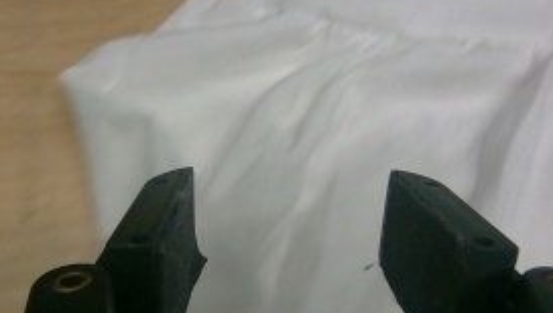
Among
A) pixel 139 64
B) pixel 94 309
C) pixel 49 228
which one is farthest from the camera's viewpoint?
pixel 139 64

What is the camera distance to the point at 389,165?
0.207 meters

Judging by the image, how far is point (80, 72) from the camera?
0.219 meters

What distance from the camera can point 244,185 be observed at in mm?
194

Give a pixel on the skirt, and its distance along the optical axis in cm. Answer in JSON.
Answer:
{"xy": [263, 149], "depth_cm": 20.5}

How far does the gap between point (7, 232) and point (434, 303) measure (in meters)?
0.168

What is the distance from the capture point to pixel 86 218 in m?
0.180

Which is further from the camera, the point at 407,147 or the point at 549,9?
the point at 549,9

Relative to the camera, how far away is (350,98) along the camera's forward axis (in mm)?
225

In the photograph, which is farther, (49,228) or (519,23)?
(519,23)

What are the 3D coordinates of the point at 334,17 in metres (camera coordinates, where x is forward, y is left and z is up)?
(0.253, -0.031, 0.077)

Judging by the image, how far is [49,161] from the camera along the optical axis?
0.192 meters

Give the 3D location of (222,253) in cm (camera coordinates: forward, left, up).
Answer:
(17.7, 2.2, -4.0)

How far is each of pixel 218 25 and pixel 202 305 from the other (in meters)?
0.150

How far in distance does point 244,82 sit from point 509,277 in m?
0.170

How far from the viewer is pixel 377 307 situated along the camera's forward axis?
6.81 inches

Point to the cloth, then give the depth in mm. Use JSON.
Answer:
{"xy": [429, 78], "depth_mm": 236}

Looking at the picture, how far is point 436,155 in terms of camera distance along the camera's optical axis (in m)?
0.214

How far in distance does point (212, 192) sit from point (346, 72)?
0.315ft
